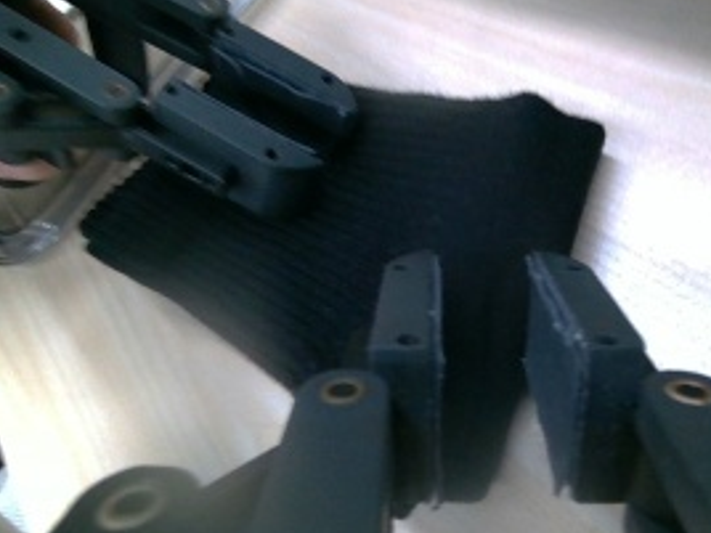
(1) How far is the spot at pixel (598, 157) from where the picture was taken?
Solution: 121 millimetres
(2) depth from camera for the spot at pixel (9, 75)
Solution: 147 millimetres
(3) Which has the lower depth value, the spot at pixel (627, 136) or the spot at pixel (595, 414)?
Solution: the spot at pixel (595, 414)
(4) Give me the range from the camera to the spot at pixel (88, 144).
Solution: 147 millimetres
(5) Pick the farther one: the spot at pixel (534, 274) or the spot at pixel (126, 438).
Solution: the spot at pixel (126, 438)
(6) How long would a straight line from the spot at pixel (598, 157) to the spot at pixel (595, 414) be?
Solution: 72 millimetres
